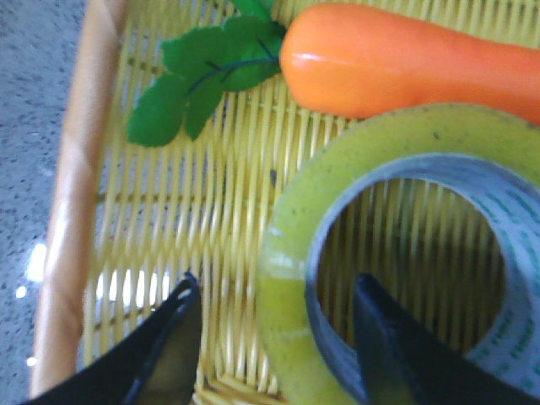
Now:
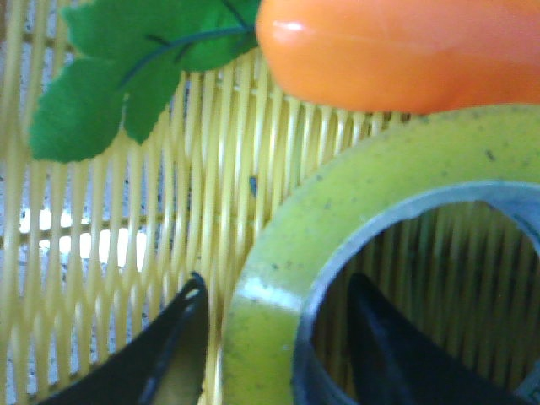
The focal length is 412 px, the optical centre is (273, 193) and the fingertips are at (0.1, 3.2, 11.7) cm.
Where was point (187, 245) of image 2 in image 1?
[222, 223]
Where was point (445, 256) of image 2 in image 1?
[421, 235]
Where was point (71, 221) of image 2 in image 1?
[147, 191]
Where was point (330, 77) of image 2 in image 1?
[331, 91]
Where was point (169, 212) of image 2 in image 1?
[210, 195]
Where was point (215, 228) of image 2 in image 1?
[243, 210]
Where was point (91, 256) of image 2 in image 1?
[157, 219]
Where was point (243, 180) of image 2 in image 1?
[265, 173]
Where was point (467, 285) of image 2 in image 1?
[439, 257]
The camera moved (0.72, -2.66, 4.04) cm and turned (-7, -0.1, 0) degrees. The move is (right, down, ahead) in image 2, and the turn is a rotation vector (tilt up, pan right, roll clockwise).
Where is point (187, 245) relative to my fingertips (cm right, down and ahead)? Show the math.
In image 1: (222, 223)
Lens distortion: small
Without the rotation = (222, 223) rotated by (7, 0.1, 0) degrees = (223, 173)
Disparity in y = 173 - 245 = -72 px
Pixels from centre = 173 - 193 = -20 px
Depth = (focal length * move down - pixels from centre * move ahead) / disparity = (412 * (-2.66) - (-20) * 4.04) / (-72) = (-1095.92 - (-80.8)) / (-72) = -1015.12 / (-72) = 14.1 cm
Right of the camera = (x - centre x) * depth / focal length = (187 - 273) * 14.1 / 412 = -2.9 cm
Down from the camera = (y - centre y) * depth / focal length = (245 - 193) * 14.1 / 412 = 1.8 cm
Offset = (right, down, depth) - fingertips = (-2.9, 1.8, 14.1) - (0.1, 3.2, 11.7) = (-3.0, -1.4, 2.4) cm
Is that point where the fingertips would close? no
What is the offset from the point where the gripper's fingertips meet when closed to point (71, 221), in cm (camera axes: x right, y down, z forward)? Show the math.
In image 1: (147, 191)
Lens distortion: small
Without the rotation = (147, 191) rotated by (7, 0.1, 0) degrees = (147, 140)
Disparity in y = 140 - 221 = -81 px
Pixels from centre = 140 - 193 = -53 px
Depth = (focal length * move down - pixels from centre * move ahead) / disparity = (412 * (-2.66) - (-53) * 4.04) / (-81) = (-1095.92 - (-214.12)) / (-81) = -881.8 / (-81) = 10.9 cm
Right of the camera = (x - centre x) * depth / focal length = (71 - 273) * 10.9 / 412 = -5.3 cm
Down from the camera = (y - centre y) * depth / focal length = (221 - 193) * 10.9 / 412 = 0.7 cm
Offset = (right, down, depth) - fingertips = (-5.3, 0.7, 10.9) - (0.1, 3.2, 11.7) = (-5.4, -2.5, -0.8) cm
Is that point where the fingertips would close? no
